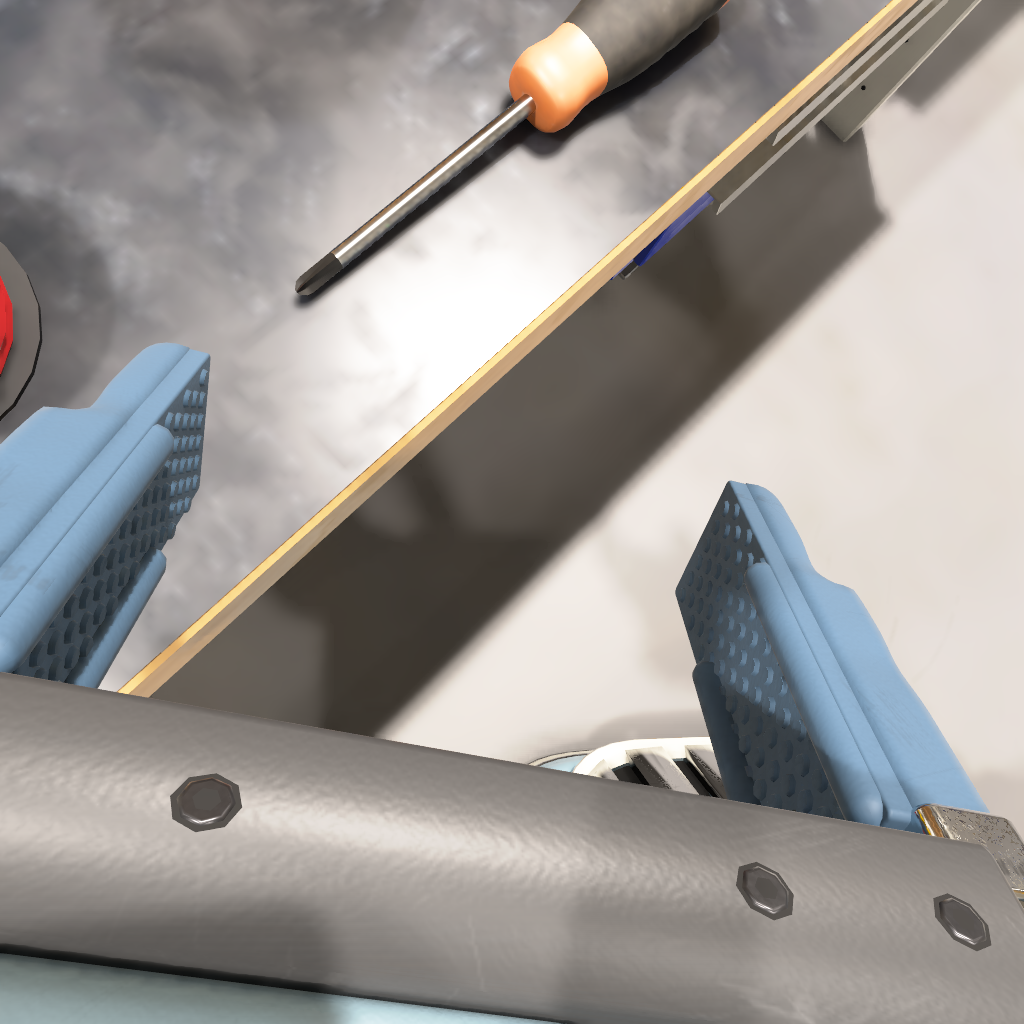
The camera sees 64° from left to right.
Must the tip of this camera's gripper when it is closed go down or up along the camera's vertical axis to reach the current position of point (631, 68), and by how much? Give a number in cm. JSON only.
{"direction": "up", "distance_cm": 14.5}

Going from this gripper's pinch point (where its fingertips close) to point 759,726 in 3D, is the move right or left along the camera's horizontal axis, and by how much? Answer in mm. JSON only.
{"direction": "right", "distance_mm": 46}

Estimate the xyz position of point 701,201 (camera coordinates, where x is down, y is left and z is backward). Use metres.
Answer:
(-0.377, -0.230, -0.988)

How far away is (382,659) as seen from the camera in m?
1.06

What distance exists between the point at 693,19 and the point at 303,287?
0.542ft

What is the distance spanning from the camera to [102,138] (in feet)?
0.83

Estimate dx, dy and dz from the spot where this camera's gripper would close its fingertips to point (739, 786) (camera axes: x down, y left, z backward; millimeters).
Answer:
(46, -42, 33)

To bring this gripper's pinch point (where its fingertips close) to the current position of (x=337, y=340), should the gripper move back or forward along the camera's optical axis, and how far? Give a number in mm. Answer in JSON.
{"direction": "forward", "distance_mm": 103}

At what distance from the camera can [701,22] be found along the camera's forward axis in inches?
11.41

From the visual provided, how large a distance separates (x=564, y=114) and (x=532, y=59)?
0.063 ft

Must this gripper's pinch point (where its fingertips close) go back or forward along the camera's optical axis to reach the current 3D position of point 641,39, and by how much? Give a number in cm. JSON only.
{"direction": "forward", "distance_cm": 11.8}

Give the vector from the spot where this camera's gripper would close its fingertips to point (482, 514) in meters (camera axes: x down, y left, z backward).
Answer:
(0.009, 0.032, -0.968)

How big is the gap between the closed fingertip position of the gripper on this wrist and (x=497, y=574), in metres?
0.96

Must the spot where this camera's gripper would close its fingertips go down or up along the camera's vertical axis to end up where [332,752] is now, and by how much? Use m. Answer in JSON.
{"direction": "down", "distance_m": 0.024}

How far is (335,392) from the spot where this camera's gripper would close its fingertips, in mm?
114

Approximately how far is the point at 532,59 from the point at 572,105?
19 mm

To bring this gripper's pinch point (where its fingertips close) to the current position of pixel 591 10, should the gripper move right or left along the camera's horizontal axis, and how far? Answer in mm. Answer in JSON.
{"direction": "right", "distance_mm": 35}

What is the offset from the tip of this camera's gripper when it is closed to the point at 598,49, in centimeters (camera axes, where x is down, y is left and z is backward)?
(-14.7, -3.7, -11.4)

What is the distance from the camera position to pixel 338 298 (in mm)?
259

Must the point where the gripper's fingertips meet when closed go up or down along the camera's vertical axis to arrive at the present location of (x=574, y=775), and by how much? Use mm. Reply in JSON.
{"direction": "down", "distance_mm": 28}
